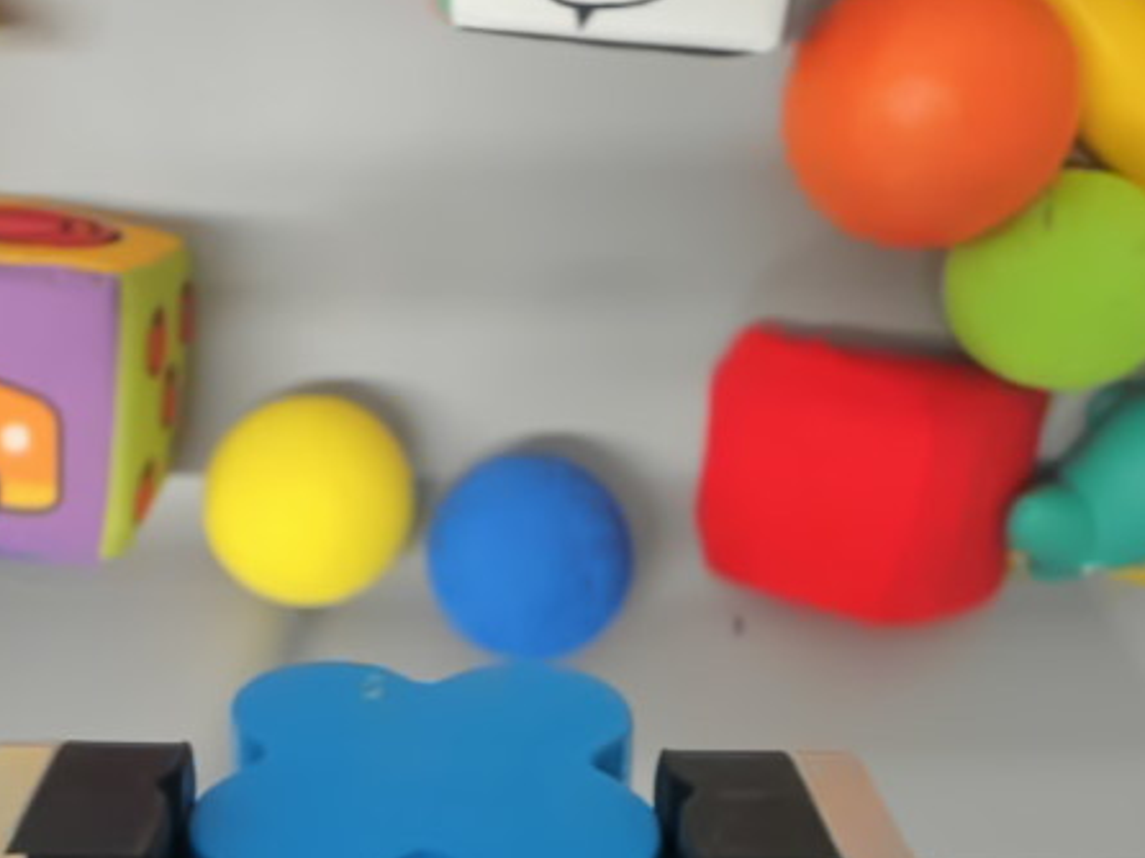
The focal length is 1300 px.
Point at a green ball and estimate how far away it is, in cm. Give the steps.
Position in the image: (1066, 278)
Opposite edges: (1020, 217), (1131, 372)
Size in pixels = √((1131 - 1020)² + (372 - 217)²) = 191 px
True size ≈ 5.1 cm
Depth = focal length · true size / size in pixels = 1300 · 5.1 / 191 = 34.7 cm
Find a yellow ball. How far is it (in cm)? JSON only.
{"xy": [309, 497], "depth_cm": 35.5}
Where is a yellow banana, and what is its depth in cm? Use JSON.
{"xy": [1136, 52], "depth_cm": 34.0}
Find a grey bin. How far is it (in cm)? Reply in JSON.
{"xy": [370, 181], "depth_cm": 38.6}
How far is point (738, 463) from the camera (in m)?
0.391
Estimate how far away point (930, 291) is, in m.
0.393
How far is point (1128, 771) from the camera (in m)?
0.385
